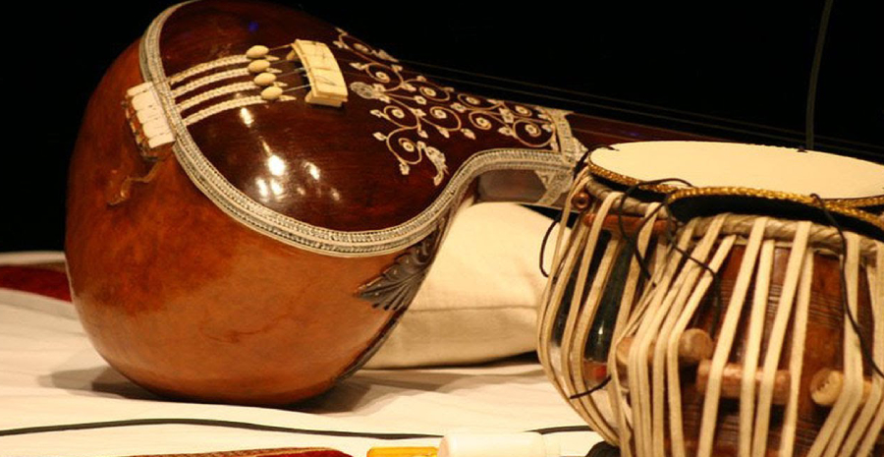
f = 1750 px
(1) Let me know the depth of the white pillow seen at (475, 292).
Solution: 1.696 meters.
